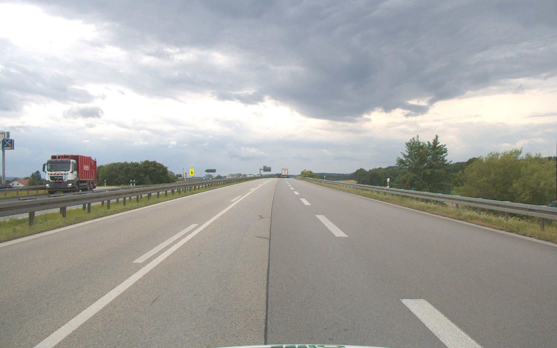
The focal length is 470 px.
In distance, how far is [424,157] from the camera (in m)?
42.3

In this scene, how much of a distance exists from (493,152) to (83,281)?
23.6m

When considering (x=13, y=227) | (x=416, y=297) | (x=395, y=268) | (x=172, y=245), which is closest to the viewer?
(x=416, y=297)

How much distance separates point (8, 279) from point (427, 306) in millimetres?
5473

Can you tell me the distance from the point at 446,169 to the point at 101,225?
119ft

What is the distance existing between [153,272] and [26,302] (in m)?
2.02

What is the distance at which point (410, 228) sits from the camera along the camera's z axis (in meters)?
13.2

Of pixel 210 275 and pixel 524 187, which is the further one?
pixel 524 187

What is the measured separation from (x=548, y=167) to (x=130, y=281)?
22.7 m

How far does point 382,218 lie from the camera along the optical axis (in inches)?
628

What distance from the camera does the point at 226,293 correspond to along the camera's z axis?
5832 mm

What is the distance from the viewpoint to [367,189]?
3702cm

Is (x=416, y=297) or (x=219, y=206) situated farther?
(x=219, y=206)

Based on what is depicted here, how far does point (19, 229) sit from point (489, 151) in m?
22.5

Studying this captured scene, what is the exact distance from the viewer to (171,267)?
24.5 feet

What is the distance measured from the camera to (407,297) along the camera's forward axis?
5756 millimetres

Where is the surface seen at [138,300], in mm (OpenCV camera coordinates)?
(-1674, 1434, 5442)

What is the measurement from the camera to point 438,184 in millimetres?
42506

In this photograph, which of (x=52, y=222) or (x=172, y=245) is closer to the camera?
(x=172, y=245)

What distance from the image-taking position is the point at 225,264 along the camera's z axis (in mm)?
7736

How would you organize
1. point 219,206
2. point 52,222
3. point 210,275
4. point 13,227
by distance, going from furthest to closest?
point 219,206, point 52,222, point 13,227, point 210,275

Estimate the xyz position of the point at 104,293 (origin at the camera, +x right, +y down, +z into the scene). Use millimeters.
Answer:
(-2174, 1419, 5696)

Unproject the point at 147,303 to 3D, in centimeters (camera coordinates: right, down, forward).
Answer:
(-155, 144, 537)
